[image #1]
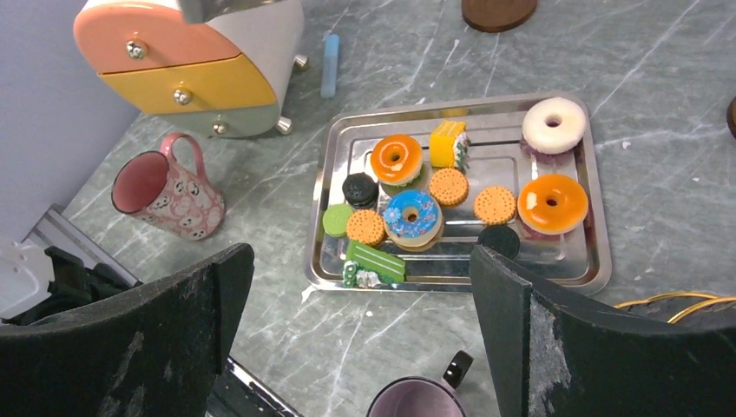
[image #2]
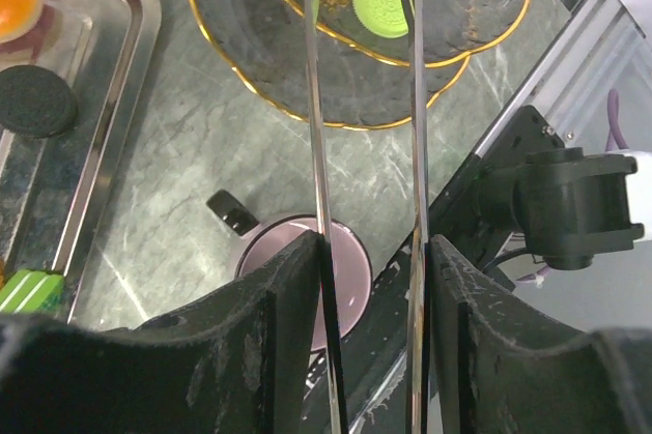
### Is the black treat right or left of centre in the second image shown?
left

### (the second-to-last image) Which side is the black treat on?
right

